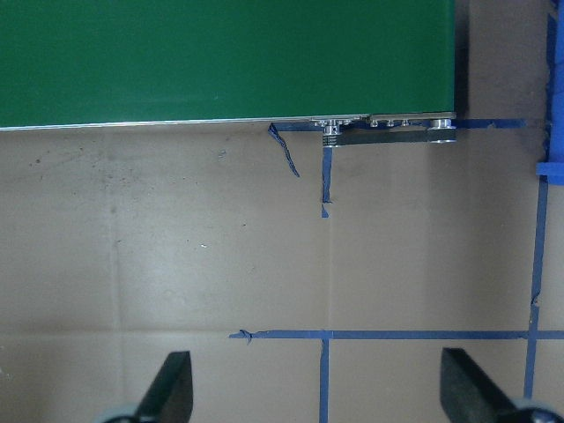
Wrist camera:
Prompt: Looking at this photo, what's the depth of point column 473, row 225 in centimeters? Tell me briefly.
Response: Approximately 45.9 centimeters.

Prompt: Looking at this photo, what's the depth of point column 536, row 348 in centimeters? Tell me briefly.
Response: Approximately 47.3 centimeters.

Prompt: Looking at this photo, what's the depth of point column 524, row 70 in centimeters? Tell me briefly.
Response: Approximately 43.7 centimeters.

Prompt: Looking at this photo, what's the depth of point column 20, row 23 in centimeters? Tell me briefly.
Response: Approximately 38.5 centimeters.

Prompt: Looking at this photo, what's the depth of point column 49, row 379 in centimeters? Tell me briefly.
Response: Approximately 50.0 centimeters.

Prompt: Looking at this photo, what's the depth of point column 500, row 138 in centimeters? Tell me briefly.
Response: Approximately 44.6 centimeters.

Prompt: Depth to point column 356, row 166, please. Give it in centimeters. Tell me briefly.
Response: 45.6 centimeters from the camera.

